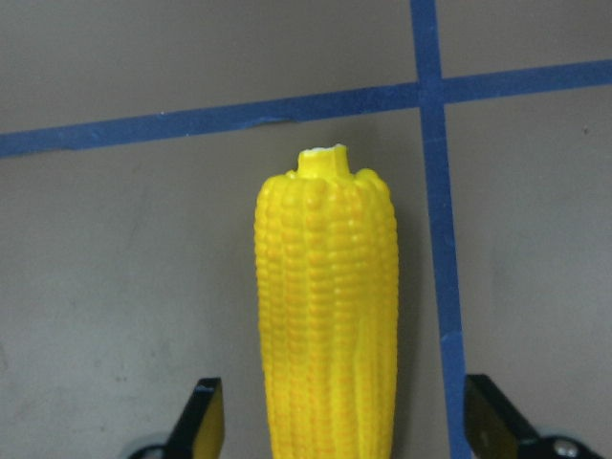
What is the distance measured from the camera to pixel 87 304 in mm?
185

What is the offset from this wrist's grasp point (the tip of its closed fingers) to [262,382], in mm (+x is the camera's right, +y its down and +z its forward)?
(-32, 8, 32)

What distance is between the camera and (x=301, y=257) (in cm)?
14.0

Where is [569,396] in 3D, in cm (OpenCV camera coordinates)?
(11.7, 7.4, 19.8)

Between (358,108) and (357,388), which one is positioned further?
(358,108)

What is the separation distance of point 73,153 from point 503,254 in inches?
7.11

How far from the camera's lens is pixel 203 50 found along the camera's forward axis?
0.172 m

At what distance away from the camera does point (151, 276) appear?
18.4cm

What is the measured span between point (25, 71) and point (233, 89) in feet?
0.265

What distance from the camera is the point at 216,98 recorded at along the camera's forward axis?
17.4 cm

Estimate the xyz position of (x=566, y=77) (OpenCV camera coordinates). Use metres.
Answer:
(0.104, -0.062, 0.177)

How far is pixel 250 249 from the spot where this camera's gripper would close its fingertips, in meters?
0.066

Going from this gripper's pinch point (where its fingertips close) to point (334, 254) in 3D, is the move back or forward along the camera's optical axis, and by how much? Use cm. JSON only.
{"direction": "back", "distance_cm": 2.1}

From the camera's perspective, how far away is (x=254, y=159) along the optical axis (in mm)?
178

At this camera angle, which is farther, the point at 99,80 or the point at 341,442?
the point at 99,80

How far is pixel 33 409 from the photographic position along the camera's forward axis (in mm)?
191

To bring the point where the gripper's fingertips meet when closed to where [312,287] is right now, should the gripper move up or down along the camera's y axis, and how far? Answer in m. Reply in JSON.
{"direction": "up", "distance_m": 0.040}

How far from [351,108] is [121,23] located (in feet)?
0.308

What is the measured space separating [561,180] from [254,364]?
0.493ft

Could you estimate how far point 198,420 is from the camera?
120 millimetres

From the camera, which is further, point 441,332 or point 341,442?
point 441,332

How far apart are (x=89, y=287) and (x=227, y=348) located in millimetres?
63

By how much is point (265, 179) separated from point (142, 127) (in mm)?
52

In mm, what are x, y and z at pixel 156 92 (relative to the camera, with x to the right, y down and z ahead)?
(-59, -54, 174)

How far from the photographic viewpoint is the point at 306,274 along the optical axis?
14.1cm
